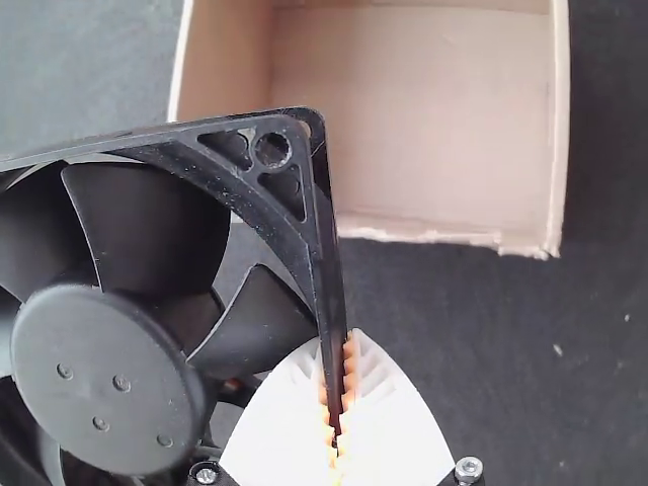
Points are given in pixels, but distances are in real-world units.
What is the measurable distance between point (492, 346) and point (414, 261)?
0.06 metres

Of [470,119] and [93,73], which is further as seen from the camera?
[93,73]

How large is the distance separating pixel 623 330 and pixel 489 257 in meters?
0.09

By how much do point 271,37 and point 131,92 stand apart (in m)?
0.12

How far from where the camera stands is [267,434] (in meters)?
0.12

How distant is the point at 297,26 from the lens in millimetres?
311

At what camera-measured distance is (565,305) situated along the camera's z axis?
10.71 inches

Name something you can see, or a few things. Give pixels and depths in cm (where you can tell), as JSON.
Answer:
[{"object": "cooling fan", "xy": [153, 305]}, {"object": "cardboard box", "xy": [405, 122], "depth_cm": 29.3}]

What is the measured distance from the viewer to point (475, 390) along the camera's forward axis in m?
0.29

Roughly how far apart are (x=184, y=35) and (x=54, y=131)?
22.1 centimetres

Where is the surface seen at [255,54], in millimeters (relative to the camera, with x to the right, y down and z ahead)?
(-43, -114, 297)

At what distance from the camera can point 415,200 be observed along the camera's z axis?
0.29 m

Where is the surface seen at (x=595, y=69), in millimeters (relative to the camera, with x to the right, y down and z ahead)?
(144, -102, 256)

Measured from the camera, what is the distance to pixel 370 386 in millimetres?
133

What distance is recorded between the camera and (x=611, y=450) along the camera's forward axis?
10.39 inches

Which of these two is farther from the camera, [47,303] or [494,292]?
[494,292]

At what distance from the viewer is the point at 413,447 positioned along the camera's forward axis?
114mm
